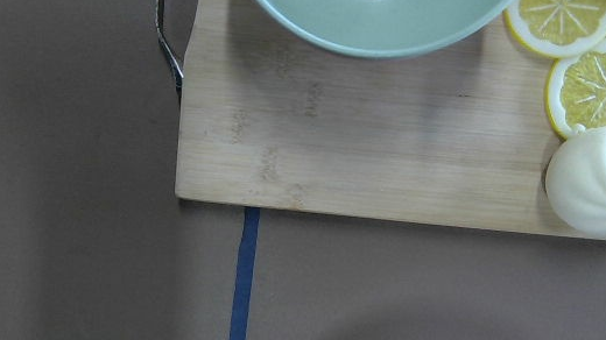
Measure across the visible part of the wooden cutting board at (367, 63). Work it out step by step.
Real span ≈ 19.6 cm
Opposite edges: (189, 45), (544, 81)
Span in the image = √((544 − 189)² + (81 − 45)²) = 357 px
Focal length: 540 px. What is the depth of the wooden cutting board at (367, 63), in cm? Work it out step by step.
Depth = focal length × real span / span in the image = 540 × 19.6 / 357 = 29.6 cm
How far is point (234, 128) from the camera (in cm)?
29.7
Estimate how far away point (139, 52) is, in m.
0.30
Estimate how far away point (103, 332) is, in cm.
32.4
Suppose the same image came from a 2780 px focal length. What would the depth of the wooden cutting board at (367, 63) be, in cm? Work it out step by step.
Depth = focal length × real span / span in the image = 2780 × 19.6 / 357 = 152.6 cm
